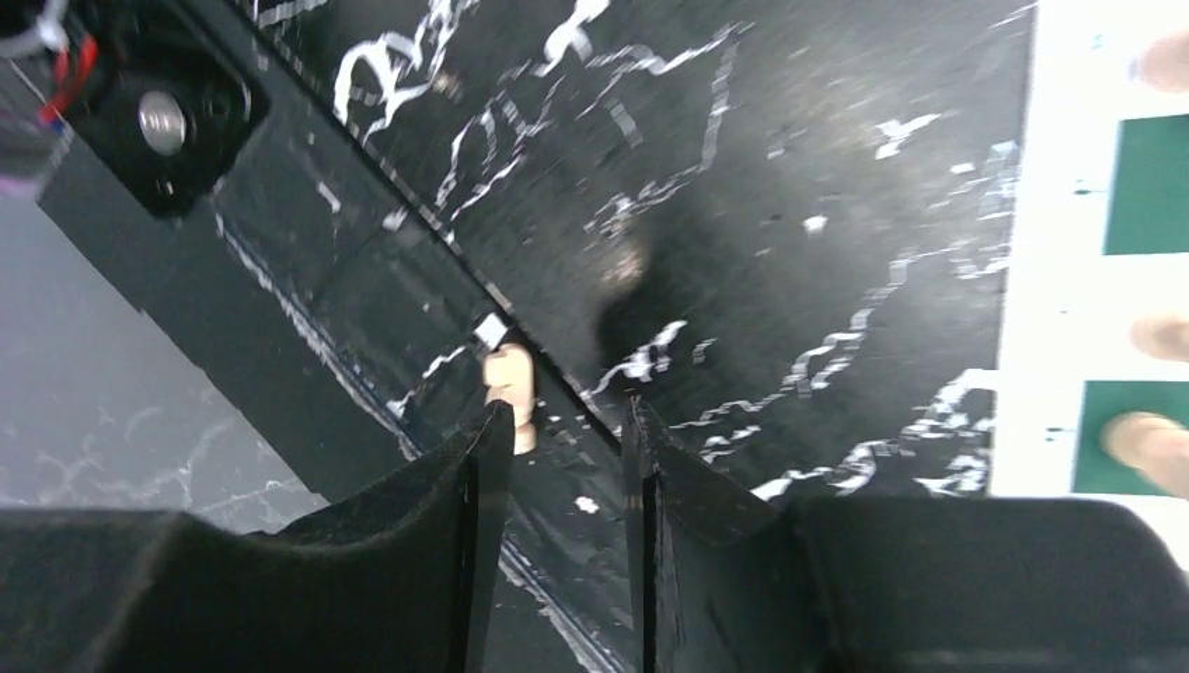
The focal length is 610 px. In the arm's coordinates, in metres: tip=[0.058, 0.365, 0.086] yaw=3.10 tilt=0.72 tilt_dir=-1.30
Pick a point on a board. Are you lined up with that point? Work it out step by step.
Board: pixel (1099, 239)
Going straight down, the gripper lands at: (620, 356)
Error right in the image ≈ 0.139 m
Error up in the image ≈ 0.042 m
Image right, in the arm's axes = (cos(yaw), sin(yaw)) = (cos(3.10), sin(3.10)) = (-0.999, 0.042)
Image up, in the arm's axes = (-sin(yaw), cos(yaw)) = (-0.042, -0.999)
Move = error right × image right + error up × image up = 0.139 × (-0.999, 0.042) + 0.042 × (-0.042, -0.999) = (-0.141, -0.036) m
New position = tip + move = (0.058, 0.365) + (-0.141, -0.036) = (-0.083, 0.329) m
Distance to move = √((-0.141)² + (-0.036)²) = 0.146 m
Lined up (within 0.02 m)? 0.146 ≥ 0.02, so no
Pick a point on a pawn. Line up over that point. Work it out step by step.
Pawn: pixel (1146, 438)
Going straight down, the gripper lands at: (620, 356)
Error right in the image ≈ 0.155 m
Error up in the image ≈ -0.014 m
Image right, in the arm's axes = (cos(yaw), sin(yaw)) = (cos(3.10), sin(3.10)) = (-0.999, 0.042)
Image up, in the arm's axes = (-sin(yaw), cos(yaw)) = (-0.042, -0.999)
Move = error right × image right + error up × image up = 0.155 × (-0.999, 0.042) + (-0.014) × (-0.042, -0.999) = (-0.154, 0.020) m
New position = tip + move = (0.058, 0.365) + (-0.154, 0.020) = (-0.096, 0.385) m
Distance to move = √((-0.154)² + 0.020²) = 0.155 m
Already lined up (within 0.02 m)? 0.155 ≥ 0.02, so no
